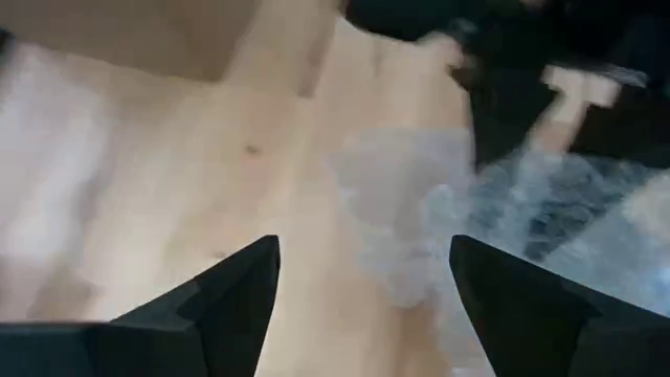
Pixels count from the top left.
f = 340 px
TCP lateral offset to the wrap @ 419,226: Right 53mm
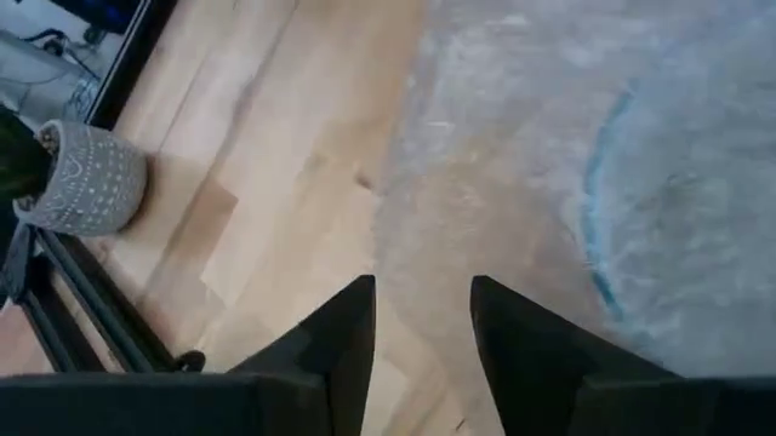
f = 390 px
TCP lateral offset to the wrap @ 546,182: Right 63mm
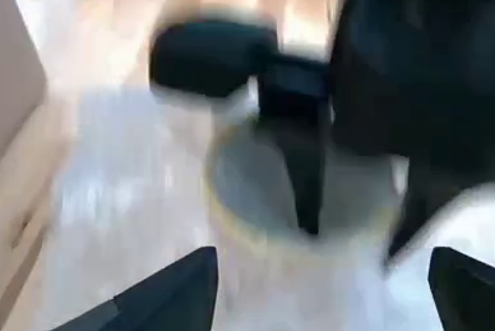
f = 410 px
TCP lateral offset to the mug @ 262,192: Left 32mm
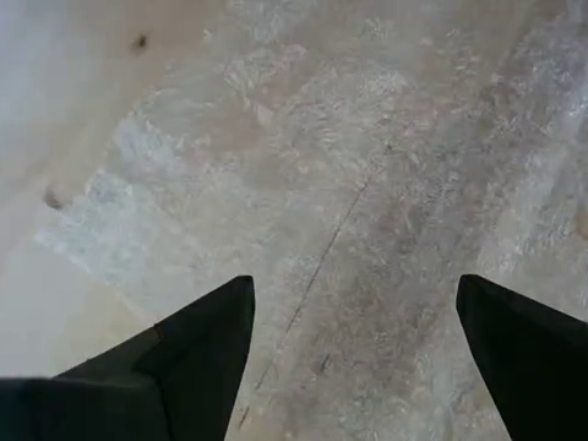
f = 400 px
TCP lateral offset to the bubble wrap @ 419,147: Right 36mm
